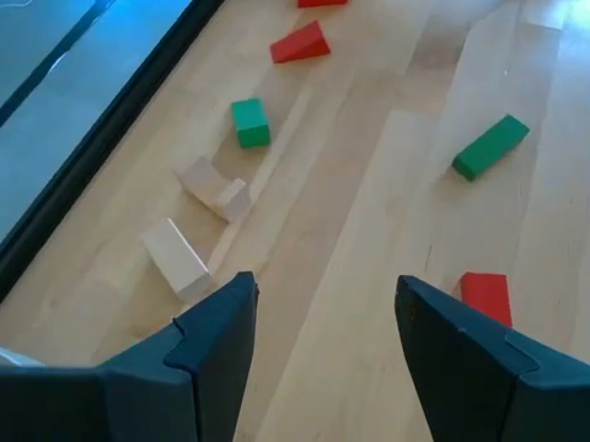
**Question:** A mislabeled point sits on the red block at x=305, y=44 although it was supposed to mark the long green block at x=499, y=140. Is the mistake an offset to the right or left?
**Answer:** Left

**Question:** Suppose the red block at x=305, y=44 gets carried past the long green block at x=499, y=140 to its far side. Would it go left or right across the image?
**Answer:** Right

